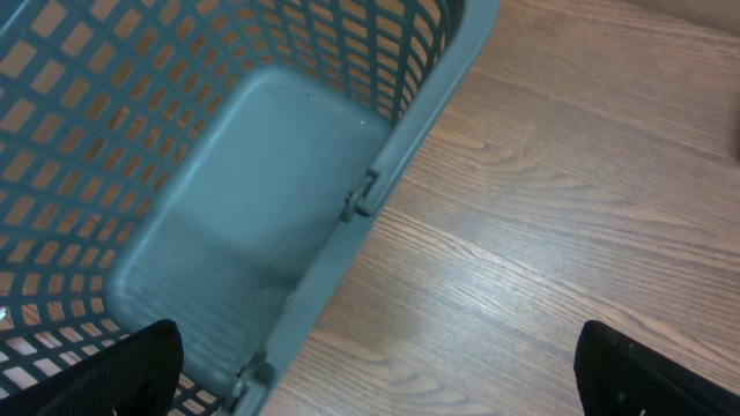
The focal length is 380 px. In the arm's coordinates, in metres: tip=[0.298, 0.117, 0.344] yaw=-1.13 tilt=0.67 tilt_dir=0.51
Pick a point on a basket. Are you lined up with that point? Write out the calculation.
Basket: pixel (216, 125)
Where the gripper would land if it went straight down: (386, 300)
Gap right in the image ≈ -0.211 m
Gap up in the image ≈ 0.210 m
Image right, in the arm's axes = (cos(yaw), sin(yaw)) = (cos(-1.13), sin(-1.13)) = (0.427, -0.904)
Image up, in the arm's axes = (-sin(yaw), cos(yaw)) = (0.904, 0.427)
Move = gap right * image right + gap up * image up = -0.211 * (0.427, -0.904) + 0.210 * (0.904, 0.427) = (0.100, 0.280) m
Goal = tip + move = (0.298, 0.117) + (0.100, 0.280) = (0.398, 0.397) m
Length of the move = sqrt(0.100^2 + 0.280^2) = 0.297 m
Lined up (within 0.02 m)? 0.297 >= 0.02, so no
